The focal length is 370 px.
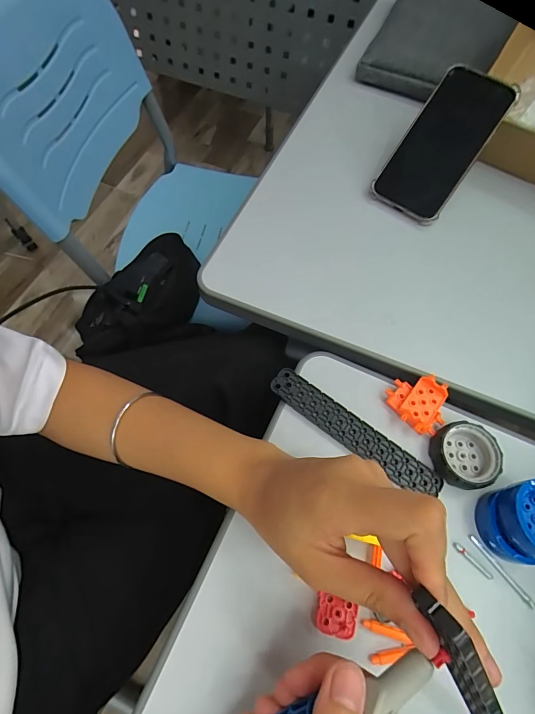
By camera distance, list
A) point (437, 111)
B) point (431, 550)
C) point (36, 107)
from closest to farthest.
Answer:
point (431, 550) < point (437, 111) < point (36, 107)

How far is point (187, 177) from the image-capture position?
33.94 inches

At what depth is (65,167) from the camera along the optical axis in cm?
55.9

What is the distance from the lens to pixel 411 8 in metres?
0.54

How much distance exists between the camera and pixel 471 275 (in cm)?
45.5

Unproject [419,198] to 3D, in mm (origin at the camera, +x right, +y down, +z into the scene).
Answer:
(165, -171, 392)

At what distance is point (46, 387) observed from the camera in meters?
0.31

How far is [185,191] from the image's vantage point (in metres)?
0.91

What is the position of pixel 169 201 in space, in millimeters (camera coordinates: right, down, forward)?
(-249, -397, 935)

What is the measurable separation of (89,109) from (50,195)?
204 millimetres

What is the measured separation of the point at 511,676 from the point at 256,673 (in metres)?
0.16

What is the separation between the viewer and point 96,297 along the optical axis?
66.2 centimetres

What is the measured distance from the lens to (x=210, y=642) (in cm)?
23.6

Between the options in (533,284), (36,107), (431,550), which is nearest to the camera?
(431,550)

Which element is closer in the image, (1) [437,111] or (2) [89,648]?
(2) [89,648]

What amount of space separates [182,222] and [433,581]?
1.01 meters

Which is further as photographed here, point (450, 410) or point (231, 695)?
point (450, 410)

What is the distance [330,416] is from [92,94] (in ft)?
2.22

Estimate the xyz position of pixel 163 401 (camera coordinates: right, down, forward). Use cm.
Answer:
(-8.6, 3.7, 30.8)

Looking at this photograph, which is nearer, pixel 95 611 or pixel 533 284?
pixel 95 611

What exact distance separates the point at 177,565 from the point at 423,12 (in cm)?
79.4

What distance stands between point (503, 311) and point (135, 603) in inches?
21.64

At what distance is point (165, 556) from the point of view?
14.81 inches
